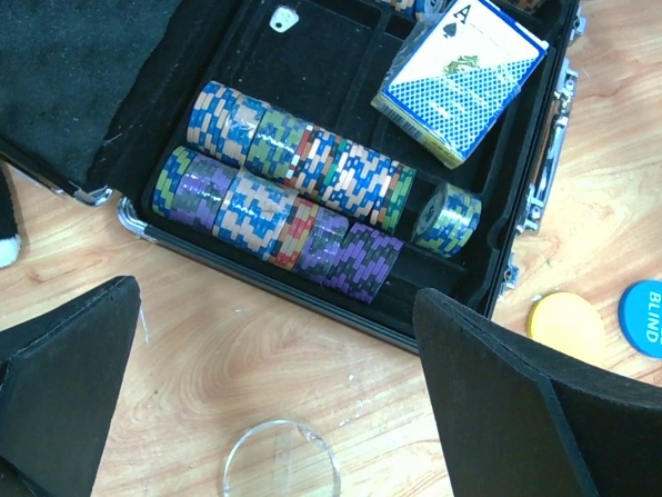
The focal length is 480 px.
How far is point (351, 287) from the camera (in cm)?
25.3
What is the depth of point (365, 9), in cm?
31.6
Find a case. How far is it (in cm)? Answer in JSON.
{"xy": [61, 57], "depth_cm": 22.1}
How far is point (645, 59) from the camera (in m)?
0.361
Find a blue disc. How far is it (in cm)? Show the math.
Pixel: (655, 316)
Edges: (657, 280), (657, 357)
Size in pixels = 357 - 280 = 77 px
Physical size ≈ 5.0 cm
Distance = focal length × physical size / size in pixels = 480 × 5.0 / 77 = 31.2 cm
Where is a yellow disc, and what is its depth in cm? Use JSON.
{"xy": [564, 321], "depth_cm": 30.1}
